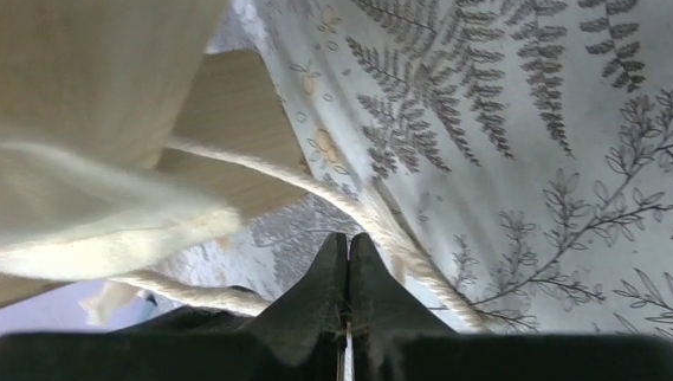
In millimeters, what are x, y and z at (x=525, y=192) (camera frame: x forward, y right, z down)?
(140, 52, 0)

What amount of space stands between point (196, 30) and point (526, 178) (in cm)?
9.3

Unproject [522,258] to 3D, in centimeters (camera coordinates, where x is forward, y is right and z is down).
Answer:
(14.7, 5.4, 2.0)

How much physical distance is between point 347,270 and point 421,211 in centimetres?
7.3

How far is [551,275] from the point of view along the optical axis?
0.461ft

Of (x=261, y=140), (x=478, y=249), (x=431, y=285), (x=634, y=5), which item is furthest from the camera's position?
(x=261, y=140)

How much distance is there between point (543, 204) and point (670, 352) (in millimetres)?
109

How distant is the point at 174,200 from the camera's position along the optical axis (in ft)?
0.411

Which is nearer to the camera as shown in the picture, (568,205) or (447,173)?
(568,205)

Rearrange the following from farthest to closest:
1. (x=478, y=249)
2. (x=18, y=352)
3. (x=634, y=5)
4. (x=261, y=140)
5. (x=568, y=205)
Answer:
(x=261, y=140) > (x=478, y=249) > (x=568, y=205) > (x=634, y=5) > (x=18, y=352)

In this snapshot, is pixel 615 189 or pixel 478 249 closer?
pixel 615 189

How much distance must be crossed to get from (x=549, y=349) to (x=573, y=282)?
0.379 feet

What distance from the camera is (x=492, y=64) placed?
5.34 inches

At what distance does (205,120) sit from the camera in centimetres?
22.4

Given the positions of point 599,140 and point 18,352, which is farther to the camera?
point 599,140

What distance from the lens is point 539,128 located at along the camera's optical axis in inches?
5.10

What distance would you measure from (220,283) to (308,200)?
0.192 meters

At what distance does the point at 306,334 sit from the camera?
3.05 inches

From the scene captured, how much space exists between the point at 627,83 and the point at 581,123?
0.57 inches

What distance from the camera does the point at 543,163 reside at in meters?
0.132

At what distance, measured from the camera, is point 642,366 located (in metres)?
0.031

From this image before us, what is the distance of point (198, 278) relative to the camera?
0.460m

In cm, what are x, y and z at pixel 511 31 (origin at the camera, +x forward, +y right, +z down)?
(12.8, 4.5, -4.0)
